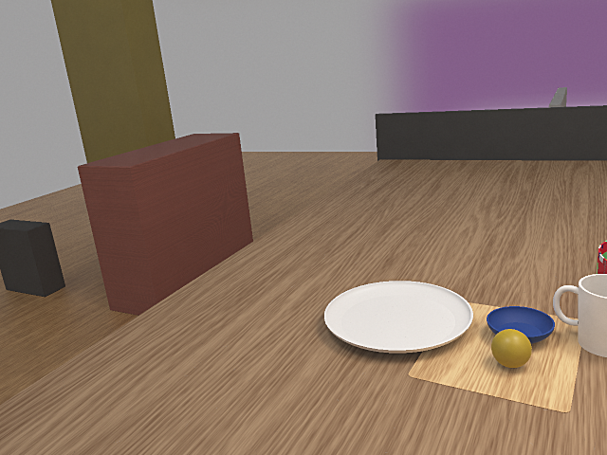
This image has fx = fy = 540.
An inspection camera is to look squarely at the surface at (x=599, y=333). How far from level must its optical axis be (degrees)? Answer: 3°
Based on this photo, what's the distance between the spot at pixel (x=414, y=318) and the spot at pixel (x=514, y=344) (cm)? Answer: 21 cm
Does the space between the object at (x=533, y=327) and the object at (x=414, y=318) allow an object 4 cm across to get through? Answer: no
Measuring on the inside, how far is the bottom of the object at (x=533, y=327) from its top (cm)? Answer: 2 cm
